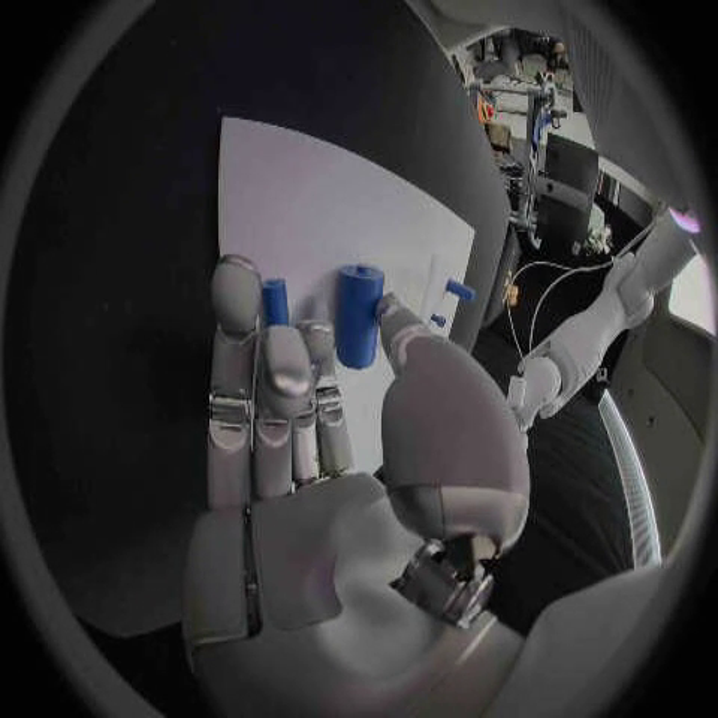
Query: Point to a smaller blue peg.
Result: [274, 299]
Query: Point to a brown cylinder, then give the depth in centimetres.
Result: brown cylinder not visible
Query: Report the depth value at the blue cylinder near [359, 313]. Use centimetres.
Result: about 13.7 cm
